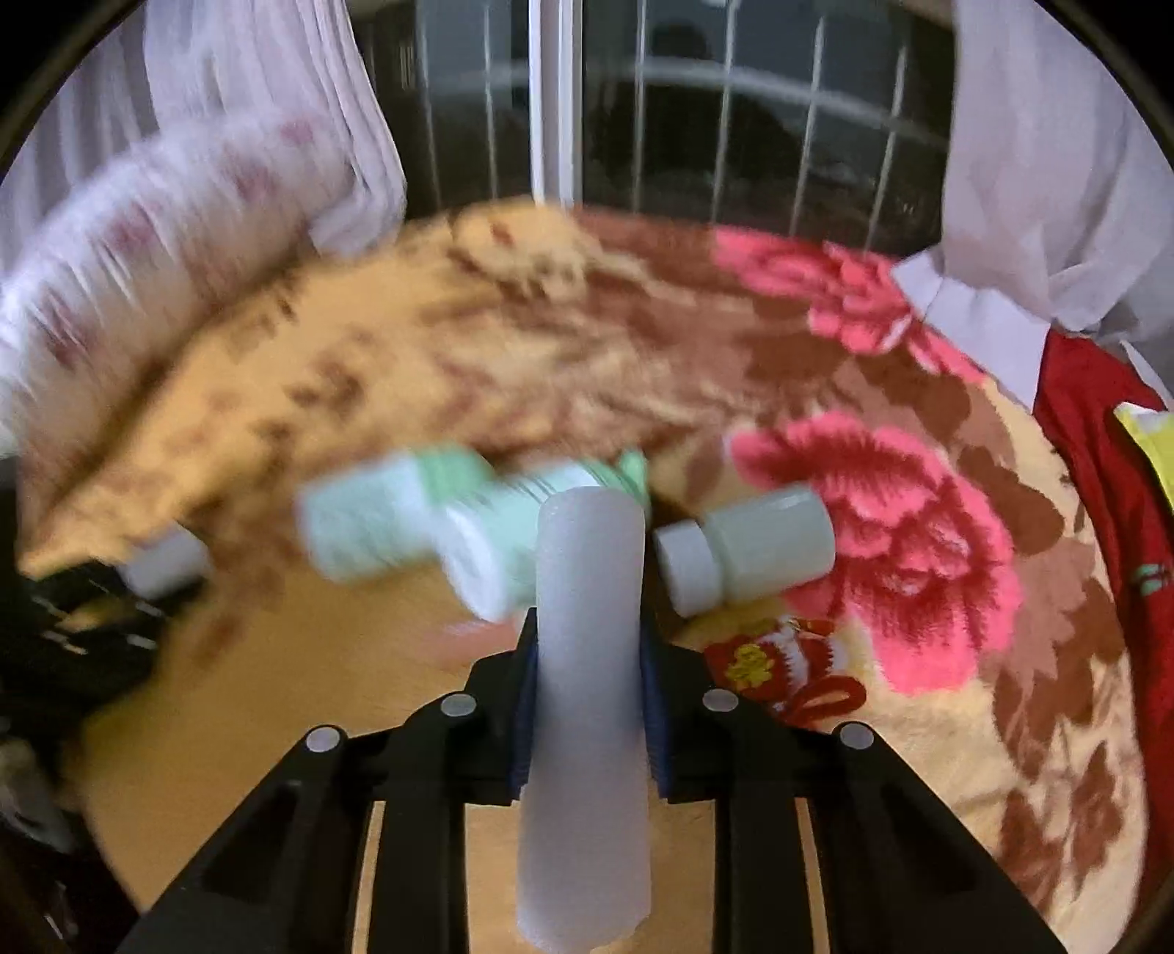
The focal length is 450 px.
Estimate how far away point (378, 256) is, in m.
0.438
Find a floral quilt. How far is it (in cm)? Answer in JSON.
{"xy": [523, 332], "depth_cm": 31.4}
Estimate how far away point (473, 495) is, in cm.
16.6
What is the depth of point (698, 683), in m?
0.087
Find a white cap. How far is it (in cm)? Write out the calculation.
Location: (690, 571)
Endpoints: (676, 523), (704, 611)
Size in pixels = √((704 − 676)² + (611 − 523)²) = 92 px
Actual size ≈ 3.7 cm
Distance = focal length × actual size ÷ size in pixels = 450 × 3.7 ÷ 92 = 18.1 cm
